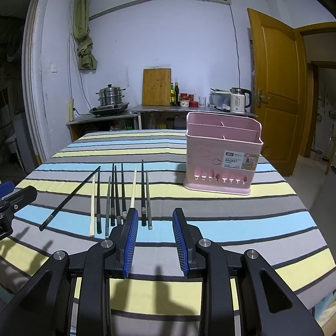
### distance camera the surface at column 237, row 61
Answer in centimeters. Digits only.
140.1

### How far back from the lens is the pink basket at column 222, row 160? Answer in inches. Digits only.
10.8

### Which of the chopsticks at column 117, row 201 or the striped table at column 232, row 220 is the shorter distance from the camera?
striped table

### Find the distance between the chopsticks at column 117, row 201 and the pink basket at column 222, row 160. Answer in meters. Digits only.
0.205

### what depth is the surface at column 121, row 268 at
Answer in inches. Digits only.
2.3

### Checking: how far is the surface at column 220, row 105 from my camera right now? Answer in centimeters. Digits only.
146.9

